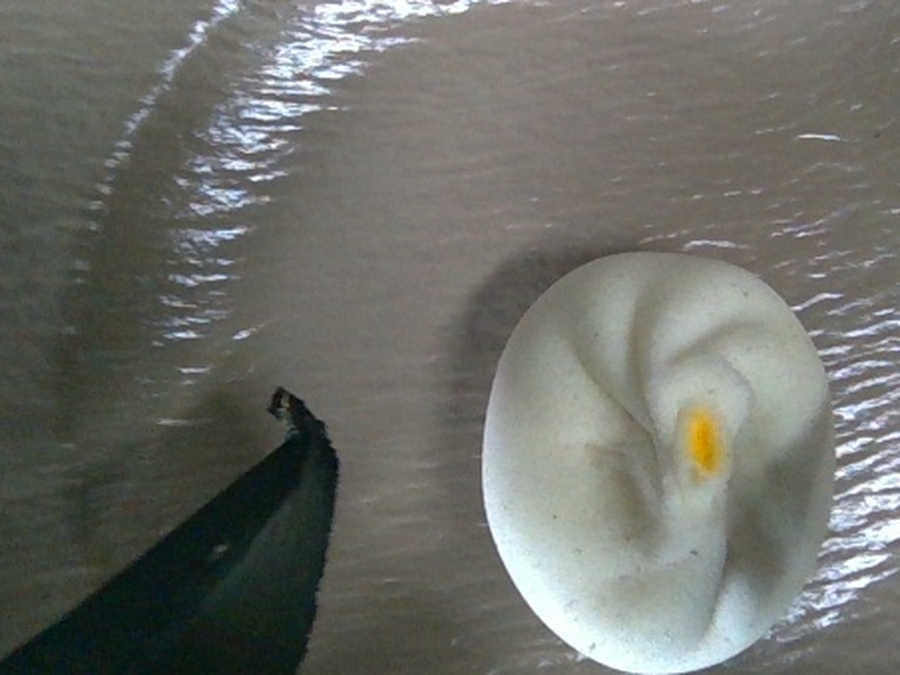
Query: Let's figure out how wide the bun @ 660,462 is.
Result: That'd be about 4.7cm.
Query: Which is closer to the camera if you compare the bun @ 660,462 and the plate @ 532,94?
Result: Pretty sure it's the bun.
